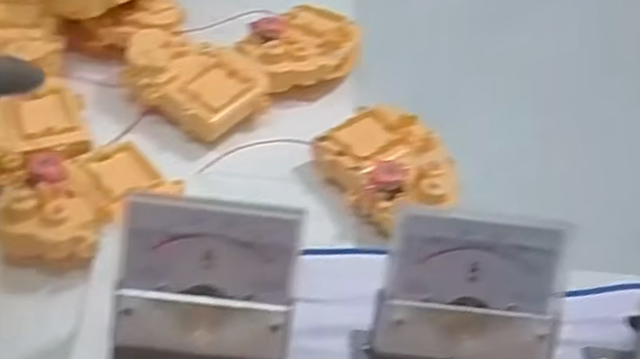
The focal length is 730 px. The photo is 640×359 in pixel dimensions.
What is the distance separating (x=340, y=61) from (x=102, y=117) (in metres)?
0.18

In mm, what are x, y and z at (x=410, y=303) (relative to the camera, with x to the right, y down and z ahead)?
(32, 45, 271)

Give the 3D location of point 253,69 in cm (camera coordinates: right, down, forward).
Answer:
(-4.6, -7.6, 50.4)

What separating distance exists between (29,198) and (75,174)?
0.03 m

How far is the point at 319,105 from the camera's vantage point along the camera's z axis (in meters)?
0.54

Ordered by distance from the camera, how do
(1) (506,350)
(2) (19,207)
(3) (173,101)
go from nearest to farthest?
1. (1) (506,350)
2. (2) (19,207)
3. (3) (173,101)

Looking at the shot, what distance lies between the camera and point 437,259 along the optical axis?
27.3cm

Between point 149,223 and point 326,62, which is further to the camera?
point 326,62

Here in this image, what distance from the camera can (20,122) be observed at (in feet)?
1.39

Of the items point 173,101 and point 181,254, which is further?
point 173,101

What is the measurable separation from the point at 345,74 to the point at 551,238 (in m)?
0.30

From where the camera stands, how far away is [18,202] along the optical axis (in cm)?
37.7

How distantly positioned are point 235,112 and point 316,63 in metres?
0.08

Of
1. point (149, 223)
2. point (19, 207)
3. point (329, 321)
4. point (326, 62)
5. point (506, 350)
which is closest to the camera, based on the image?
point (149, 223)

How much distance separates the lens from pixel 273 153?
1.594ft

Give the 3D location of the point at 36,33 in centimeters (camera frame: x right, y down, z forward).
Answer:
(-19.6, -10.1, 49.2)

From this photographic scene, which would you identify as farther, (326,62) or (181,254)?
(326,62)

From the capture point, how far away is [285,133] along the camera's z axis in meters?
0.52

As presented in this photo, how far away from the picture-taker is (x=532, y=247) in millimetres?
276

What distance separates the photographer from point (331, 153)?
0.47 metres

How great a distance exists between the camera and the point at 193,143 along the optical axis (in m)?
0.49

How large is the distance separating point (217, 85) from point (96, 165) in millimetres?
111

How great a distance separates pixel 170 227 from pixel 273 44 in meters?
0.29
